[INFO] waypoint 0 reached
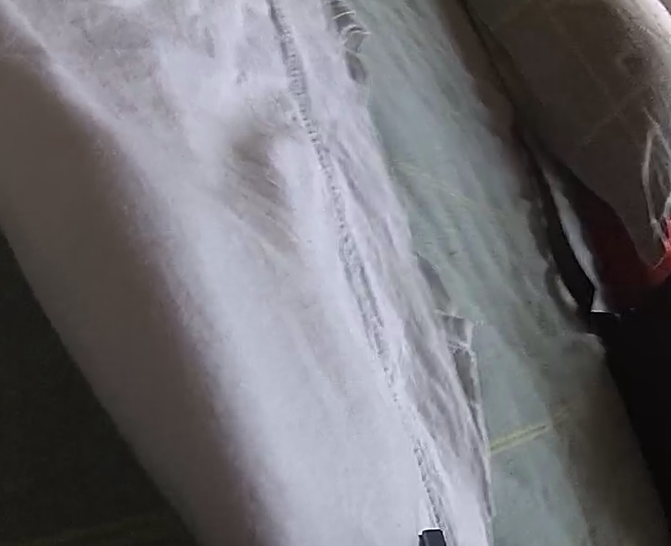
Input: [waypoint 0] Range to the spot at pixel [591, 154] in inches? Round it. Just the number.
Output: 27
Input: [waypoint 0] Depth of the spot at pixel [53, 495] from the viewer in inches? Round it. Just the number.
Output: 5
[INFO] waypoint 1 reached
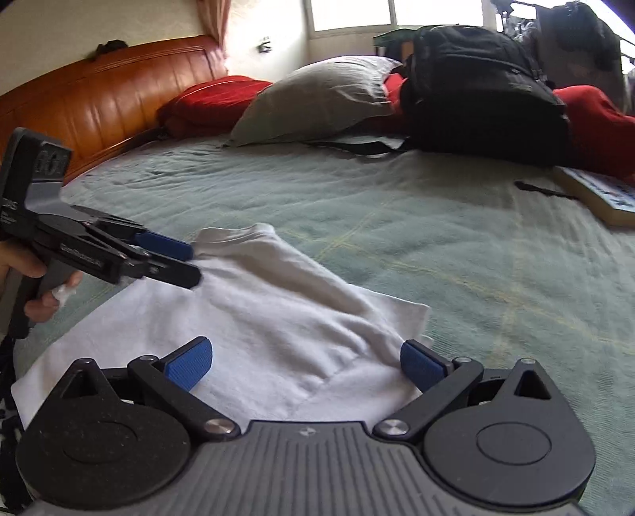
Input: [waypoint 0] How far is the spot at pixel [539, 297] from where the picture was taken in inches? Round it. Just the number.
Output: 20
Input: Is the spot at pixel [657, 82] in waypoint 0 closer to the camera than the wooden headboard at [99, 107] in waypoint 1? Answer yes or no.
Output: Yes
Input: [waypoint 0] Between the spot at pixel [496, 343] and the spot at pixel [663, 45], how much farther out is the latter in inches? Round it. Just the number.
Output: 14
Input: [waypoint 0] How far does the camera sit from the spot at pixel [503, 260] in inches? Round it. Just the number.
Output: 19
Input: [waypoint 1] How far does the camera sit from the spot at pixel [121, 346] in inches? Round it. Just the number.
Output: 7
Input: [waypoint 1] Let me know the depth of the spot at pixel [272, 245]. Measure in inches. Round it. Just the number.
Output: 9
